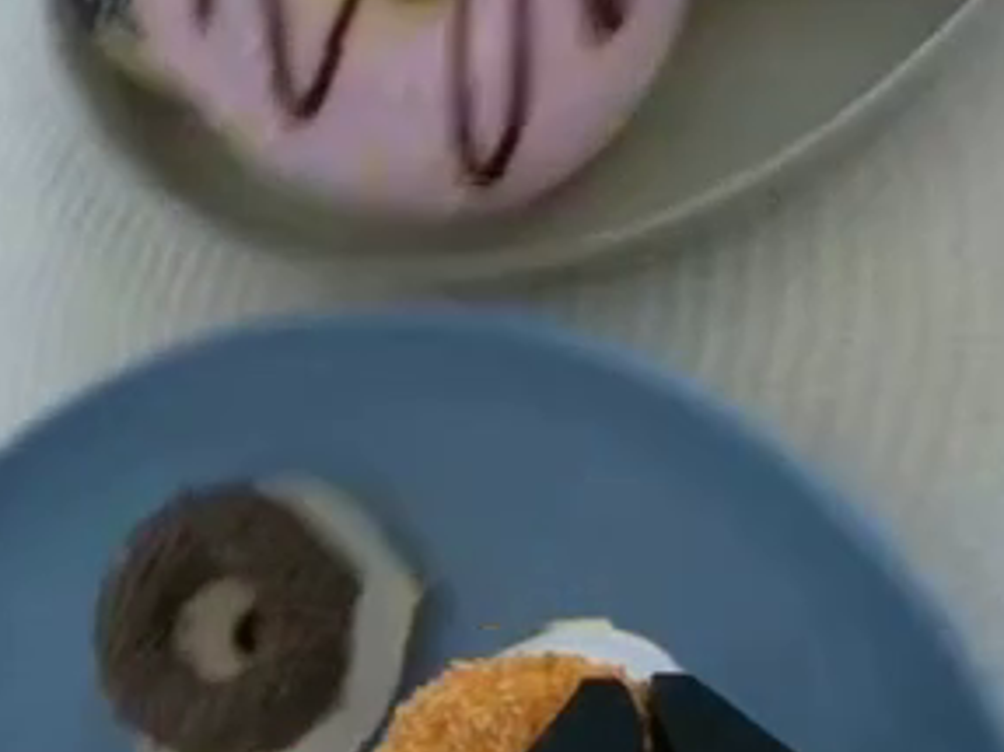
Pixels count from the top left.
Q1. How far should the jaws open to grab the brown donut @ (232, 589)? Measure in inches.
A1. 1.6 inches

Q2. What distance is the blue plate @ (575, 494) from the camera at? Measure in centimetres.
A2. 16.8 centimetres

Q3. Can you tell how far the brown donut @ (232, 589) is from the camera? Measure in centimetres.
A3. 17.2 centimetres

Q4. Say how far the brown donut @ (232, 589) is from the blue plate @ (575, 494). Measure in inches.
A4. 2.1 inches

